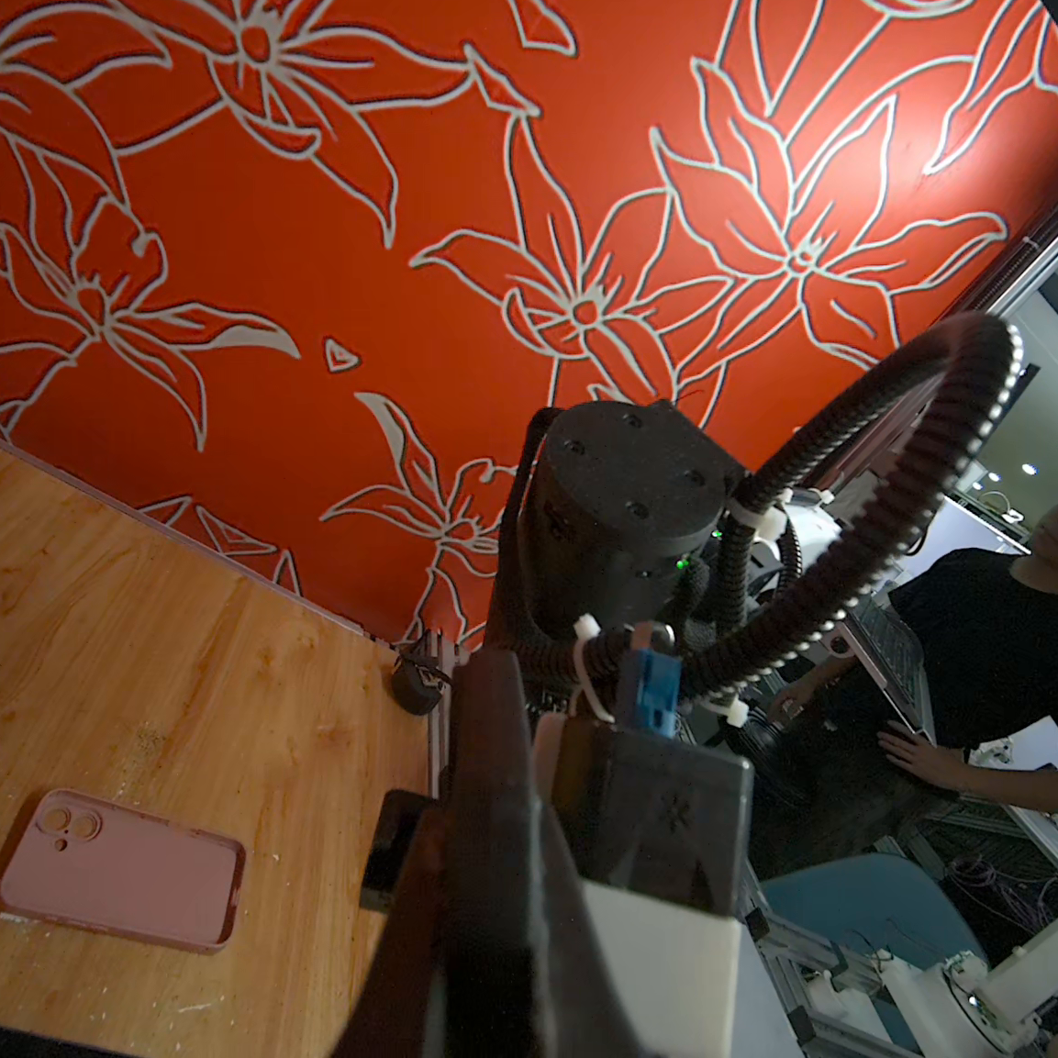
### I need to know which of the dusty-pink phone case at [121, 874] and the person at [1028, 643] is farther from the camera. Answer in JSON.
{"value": "person"}

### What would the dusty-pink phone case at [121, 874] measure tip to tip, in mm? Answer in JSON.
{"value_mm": 154}

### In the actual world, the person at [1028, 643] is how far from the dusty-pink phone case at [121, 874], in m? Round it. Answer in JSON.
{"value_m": 1.64}

